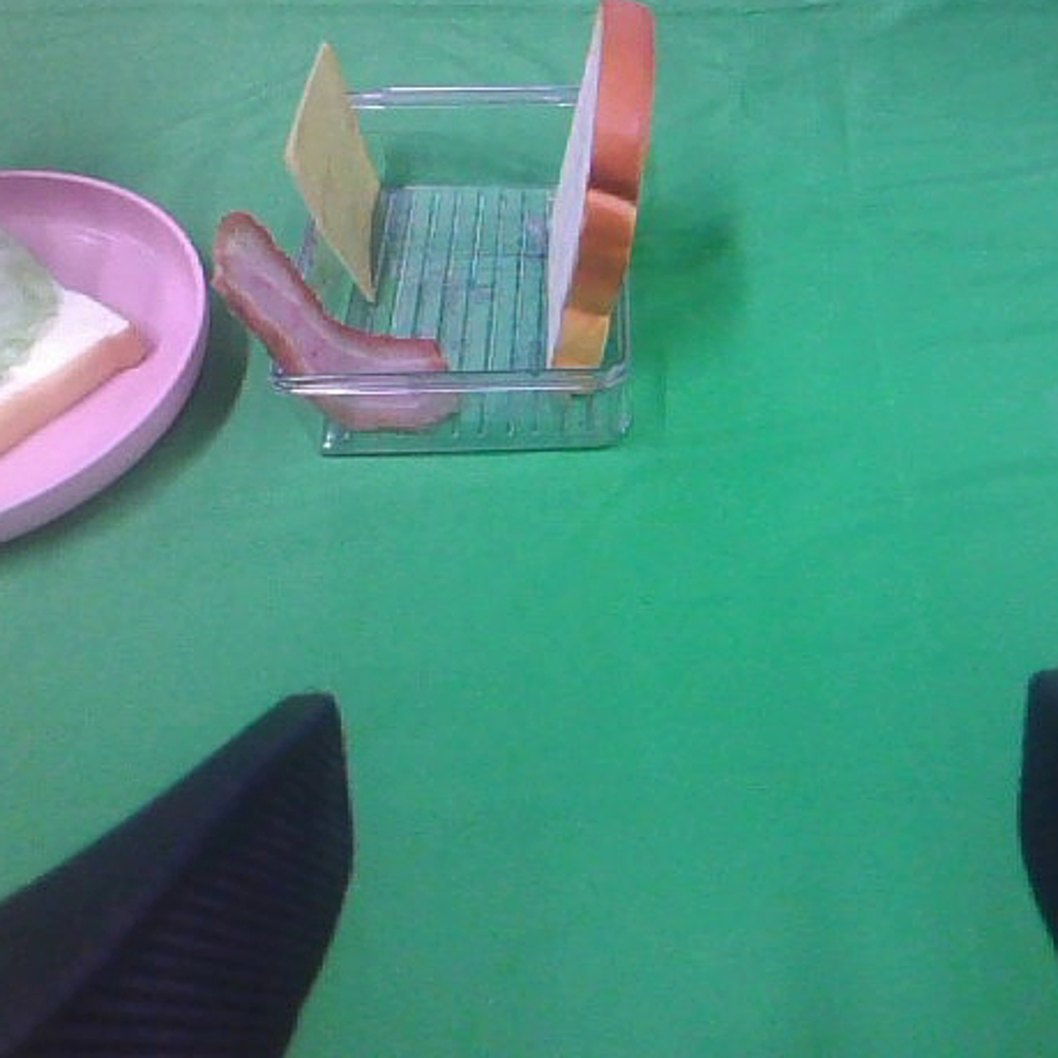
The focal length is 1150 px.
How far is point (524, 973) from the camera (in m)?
0.338
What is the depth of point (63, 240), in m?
0.525
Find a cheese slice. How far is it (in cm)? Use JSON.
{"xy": [91, 342], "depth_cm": 47.0}
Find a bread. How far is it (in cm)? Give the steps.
Location: (593, 217)
Edges: (569, 365), (630, 2)
Span in pixels = √((630 − 569)² + (365 − 2)²) = 368 px
Real span ≈ 13.9 cm
Depth = focal length × real span ÷ span in pixels = 1150 × 13.9 ÷ 368 = 43.4 cm
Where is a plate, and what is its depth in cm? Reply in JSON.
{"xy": [111, 245], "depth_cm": 52.1}
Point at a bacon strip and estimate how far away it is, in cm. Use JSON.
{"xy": [254, 275], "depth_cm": 41.8}
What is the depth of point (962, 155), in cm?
59.4
